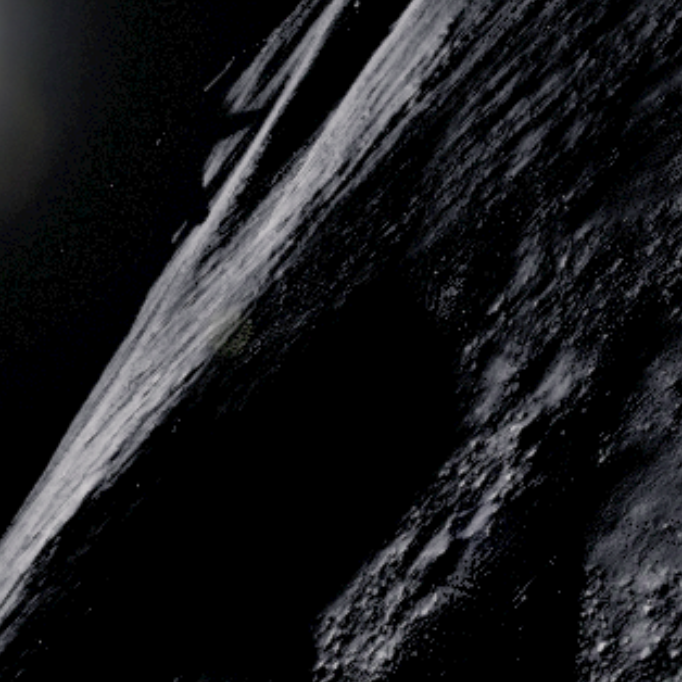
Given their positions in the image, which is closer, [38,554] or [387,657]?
[387,657]

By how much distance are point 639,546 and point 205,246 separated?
89.5ft

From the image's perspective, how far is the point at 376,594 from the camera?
731cm

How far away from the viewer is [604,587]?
5354mm

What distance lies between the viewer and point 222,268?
25093mm

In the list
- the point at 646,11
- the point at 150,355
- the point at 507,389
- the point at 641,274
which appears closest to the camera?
the point at 641,274

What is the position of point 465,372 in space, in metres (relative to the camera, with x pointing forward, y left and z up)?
(8.82, -1.56, -0.45)

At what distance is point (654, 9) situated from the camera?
10.1 m

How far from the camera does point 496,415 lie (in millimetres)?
7837

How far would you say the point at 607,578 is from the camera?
212 inches

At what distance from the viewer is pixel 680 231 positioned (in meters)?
7.12

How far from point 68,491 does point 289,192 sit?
475 inches

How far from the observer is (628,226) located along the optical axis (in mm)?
7767

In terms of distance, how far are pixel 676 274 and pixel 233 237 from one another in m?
22.2

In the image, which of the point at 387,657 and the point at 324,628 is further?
the point at 324,628

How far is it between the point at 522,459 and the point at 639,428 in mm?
1251

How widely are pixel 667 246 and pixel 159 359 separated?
1831cm

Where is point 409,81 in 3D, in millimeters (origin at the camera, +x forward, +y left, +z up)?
(18450, -1696, 6432)

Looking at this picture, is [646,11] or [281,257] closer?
[646,11]

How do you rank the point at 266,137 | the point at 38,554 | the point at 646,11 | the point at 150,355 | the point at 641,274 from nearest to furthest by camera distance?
the point at 641,274 → the point at 646,11 → the point at 38,554 → the point at 150,355 → the point at 266,137

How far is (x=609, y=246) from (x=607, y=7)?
18.0 feet

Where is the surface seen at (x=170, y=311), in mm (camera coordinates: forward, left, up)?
(27292, 6690, 978)

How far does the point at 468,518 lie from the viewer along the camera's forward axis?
6966 millimetres
